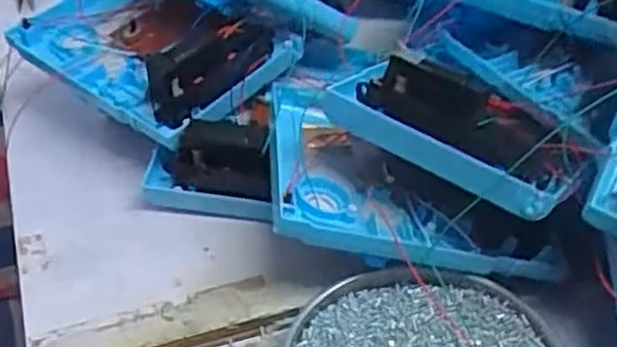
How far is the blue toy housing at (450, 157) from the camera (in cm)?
36.6
